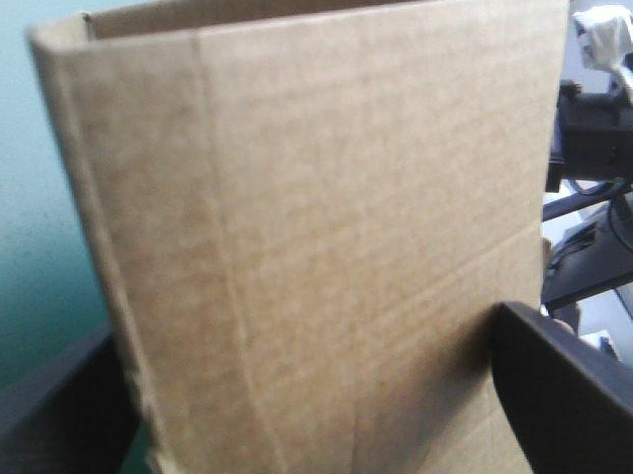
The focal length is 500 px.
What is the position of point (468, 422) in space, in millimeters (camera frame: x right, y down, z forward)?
(37, 45, 125)

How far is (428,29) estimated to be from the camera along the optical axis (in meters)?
0.08

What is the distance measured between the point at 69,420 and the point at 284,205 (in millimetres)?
53

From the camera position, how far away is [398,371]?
103 mm

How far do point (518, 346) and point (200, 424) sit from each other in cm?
6.7

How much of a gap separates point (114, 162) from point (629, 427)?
79mm

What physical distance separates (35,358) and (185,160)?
1.066ft

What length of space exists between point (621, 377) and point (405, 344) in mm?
37

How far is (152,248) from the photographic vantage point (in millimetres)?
67

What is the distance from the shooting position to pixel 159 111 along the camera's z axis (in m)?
0.06

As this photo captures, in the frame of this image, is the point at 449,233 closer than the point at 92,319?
Yes

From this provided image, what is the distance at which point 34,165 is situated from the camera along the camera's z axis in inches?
15.04

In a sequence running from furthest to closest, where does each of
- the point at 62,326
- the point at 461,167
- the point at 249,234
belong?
the point at 62,326 > the point at 461,167 > the point at 249,234

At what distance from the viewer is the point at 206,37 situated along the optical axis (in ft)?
0.20

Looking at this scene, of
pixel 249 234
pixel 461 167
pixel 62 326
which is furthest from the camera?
pixel 62 326

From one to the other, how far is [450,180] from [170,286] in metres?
0.06

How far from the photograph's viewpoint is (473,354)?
0.12 m

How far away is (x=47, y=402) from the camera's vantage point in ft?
0.26

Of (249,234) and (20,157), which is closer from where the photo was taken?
(249,234)

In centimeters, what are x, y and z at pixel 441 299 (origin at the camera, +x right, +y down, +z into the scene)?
(2.6, 1.3, 10.5)

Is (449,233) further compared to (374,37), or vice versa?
(449,233)

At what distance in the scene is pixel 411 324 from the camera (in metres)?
0.10

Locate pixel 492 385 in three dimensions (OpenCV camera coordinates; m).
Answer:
(0.043, 0.036, 0.124)
